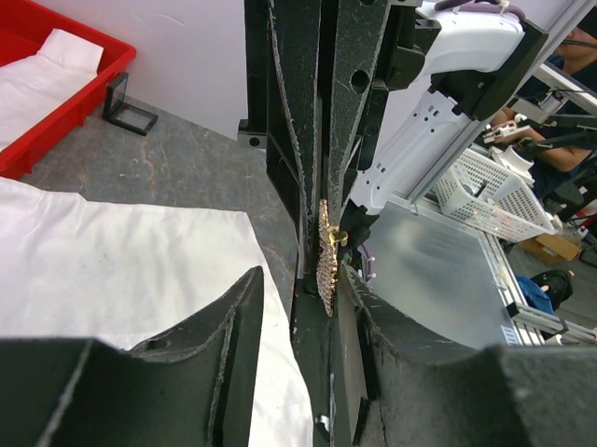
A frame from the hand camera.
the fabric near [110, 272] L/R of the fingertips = left
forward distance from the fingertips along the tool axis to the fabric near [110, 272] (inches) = 7.0
